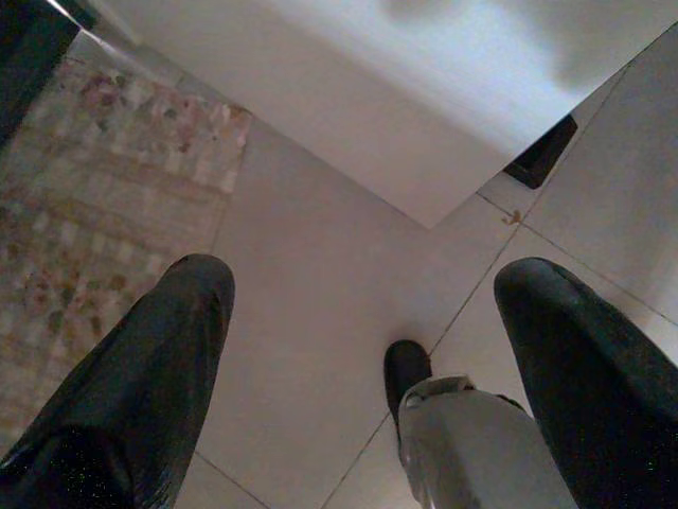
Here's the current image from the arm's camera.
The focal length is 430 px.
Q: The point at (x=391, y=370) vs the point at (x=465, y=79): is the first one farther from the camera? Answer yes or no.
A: yes
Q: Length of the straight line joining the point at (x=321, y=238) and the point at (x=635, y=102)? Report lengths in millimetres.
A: 490
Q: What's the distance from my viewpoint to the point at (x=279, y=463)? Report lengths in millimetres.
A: 618
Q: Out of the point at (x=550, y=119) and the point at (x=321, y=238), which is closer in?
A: point at (x=550, y=119)
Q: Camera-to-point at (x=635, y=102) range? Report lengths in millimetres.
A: 614
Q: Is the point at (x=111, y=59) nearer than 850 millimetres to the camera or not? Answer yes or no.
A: yes
